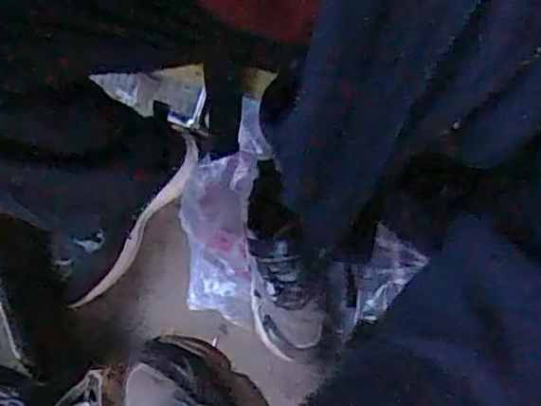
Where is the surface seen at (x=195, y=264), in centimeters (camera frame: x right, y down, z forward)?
(-8.9, 7.3, 72.7)

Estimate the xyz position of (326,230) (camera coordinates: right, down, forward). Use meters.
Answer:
(0.059, 0.030, 0.648)

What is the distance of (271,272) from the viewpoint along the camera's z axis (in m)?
0.672

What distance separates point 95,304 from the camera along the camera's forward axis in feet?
2.442

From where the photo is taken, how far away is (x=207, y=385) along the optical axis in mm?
371

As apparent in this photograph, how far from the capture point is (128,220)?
2.403ft

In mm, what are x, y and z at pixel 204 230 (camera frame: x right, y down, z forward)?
(-79, 32, 732)

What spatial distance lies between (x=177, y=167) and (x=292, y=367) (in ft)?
0.910

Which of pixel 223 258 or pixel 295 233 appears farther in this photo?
pixel 223 258

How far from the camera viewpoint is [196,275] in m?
0.726

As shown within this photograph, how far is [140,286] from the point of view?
0.763 m

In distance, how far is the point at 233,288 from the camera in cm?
72.6

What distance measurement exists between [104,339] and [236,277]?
0.177 metres

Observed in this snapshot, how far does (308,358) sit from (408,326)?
0.126 metres

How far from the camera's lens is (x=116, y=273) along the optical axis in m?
0.753

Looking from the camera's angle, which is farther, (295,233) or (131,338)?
(131,338)

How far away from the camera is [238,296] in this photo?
2.377 ft

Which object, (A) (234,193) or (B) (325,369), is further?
(A) (234,193)

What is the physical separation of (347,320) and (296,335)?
6.3cm

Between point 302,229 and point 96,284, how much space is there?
0.268 meters

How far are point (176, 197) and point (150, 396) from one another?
1.384 ft
